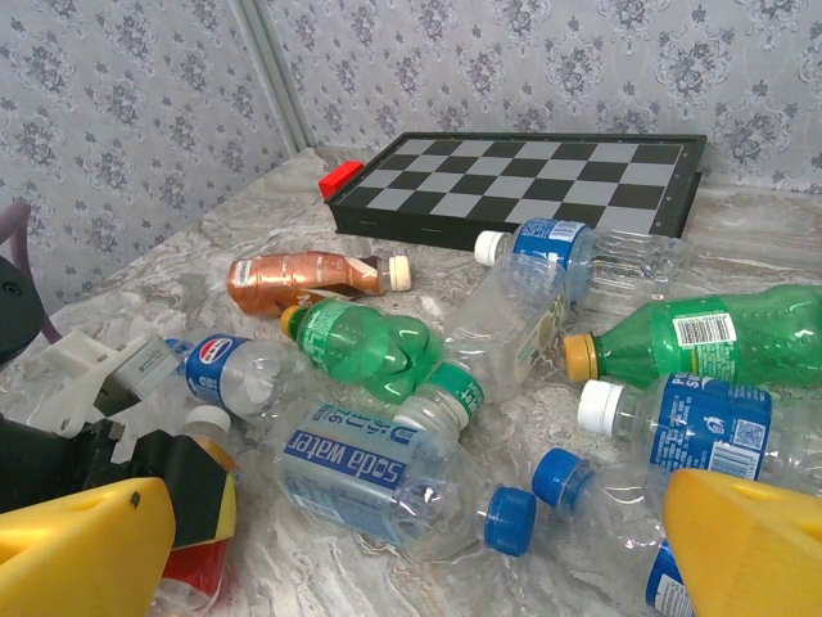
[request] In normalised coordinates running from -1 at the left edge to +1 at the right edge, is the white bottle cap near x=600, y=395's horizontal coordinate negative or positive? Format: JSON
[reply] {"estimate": "positive"}
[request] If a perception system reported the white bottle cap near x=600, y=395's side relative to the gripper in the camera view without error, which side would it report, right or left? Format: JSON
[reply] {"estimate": "right"}
